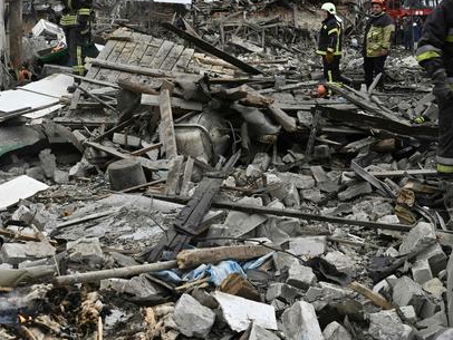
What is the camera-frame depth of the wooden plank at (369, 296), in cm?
389.6
